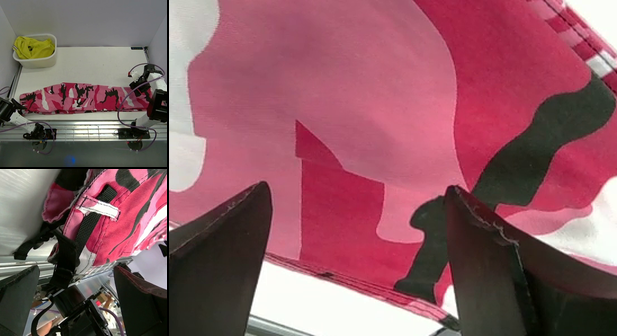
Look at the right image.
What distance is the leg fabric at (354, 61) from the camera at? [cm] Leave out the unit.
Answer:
16.5
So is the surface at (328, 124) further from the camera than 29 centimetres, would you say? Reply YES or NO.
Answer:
NO.
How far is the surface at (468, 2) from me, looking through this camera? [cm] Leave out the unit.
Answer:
15.2
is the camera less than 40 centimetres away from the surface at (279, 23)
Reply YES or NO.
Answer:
YES.
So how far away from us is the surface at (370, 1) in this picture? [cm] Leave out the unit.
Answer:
15.2
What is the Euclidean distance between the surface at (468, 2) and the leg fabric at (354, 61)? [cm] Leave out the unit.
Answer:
4.7
